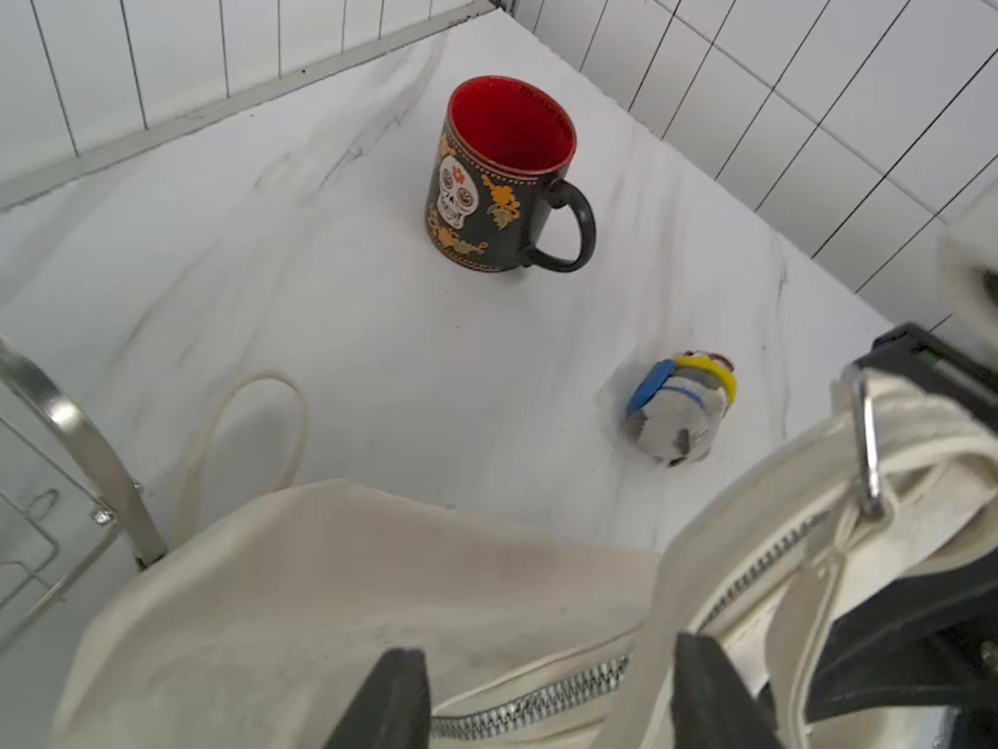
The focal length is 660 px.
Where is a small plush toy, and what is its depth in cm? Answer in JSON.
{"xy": [682, 407], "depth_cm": 47.7}
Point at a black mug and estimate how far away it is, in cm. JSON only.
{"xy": [500, 179], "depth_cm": 46.6}
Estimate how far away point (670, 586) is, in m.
0.130
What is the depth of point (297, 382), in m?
0.451
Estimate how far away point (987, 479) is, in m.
0.140
